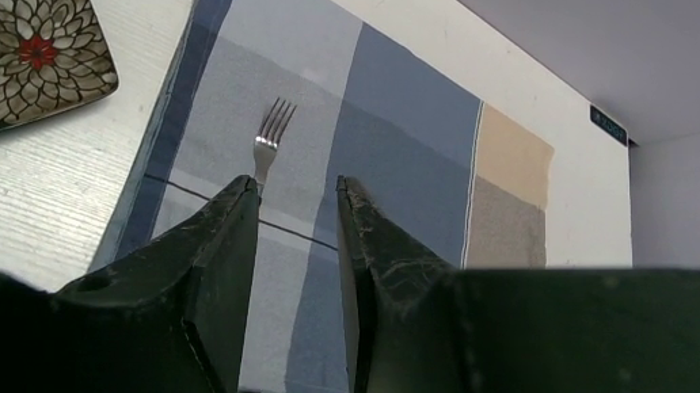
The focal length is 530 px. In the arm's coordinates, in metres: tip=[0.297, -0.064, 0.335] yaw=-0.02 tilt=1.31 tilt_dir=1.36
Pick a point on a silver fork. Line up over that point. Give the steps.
Silver fork: pixel (276, 119)
Going straight down, the gripper lands at: (65, 277)
Gap right in the picture ≈ 0.169 m
Gap up in the picture ≈ 0.162 m
Picture right, in the arm's axes = (cos(yaw), sin(yaw)) = (cos(-0.02), sin(-0.02)) = (1.000, -0.020)
Picture up, in the arm's axes = (-sin(yaw), cos(yaw)) = (0.020, 1.000)
Move = gap right × picture right + gap up × picture up = 0.169 × (1.000, -0.020) + 0.162 × (0.020, 1.000) = (0.172, 0.159) m
Goal = tip + move = (0.297, -0.064) + (0.172, 0.159) = (0.469, 0.095) m
Distance to move = √(0.172² + 0.159²) = 0.234 m
Already lined up (within 0.02 m)? 0.234 ≥ 0.02, so no
